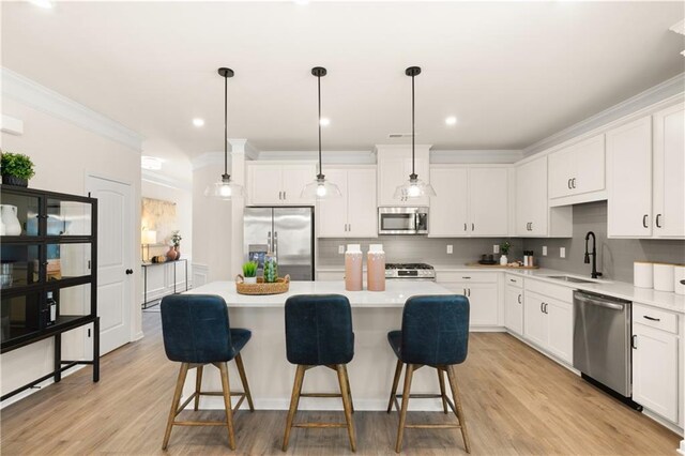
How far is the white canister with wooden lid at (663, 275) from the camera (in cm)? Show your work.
Opposite edges: (663, 263), (663, 291)
True size ≈ 22.6 cm
Apparent size = 291 − 263 = 28 px
Focal length ≈ 330 px
Depth = focal length × true size ÷ apparent size = 330 × 22.6 ÷ 28 = 266.4 cm
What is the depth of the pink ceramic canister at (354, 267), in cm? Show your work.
Opposite edges: (353, 243), (353, 291)
True size ≈ 37.6 cm
Apparent size = 291 − 243 = 48 px
Depth = focal length × true size ÷ apparent size = 330 × 37.6 ÷ 48 = 258.5 cm
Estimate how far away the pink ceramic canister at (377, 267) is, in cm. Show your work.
Opposite edges: (376, 243), (376, 291)
True size ≈ 37.7 cm
Apparent size = 291 − 243 = 48 px
Depth = focal length × true size ÷ apparent size = 330 × 37.7 ÷ 48 = 259.2 cm
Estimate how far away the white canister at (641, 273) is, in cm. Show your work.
Opposite edges: (643, 261), (643, 288)
True size ≈ 23.4 cm
Apparent size = 288 − 261 = 27 px
Depth = focal length × true size ÷ apparent size = 330 × 23.4 ÷ 27 = 286.0 cm
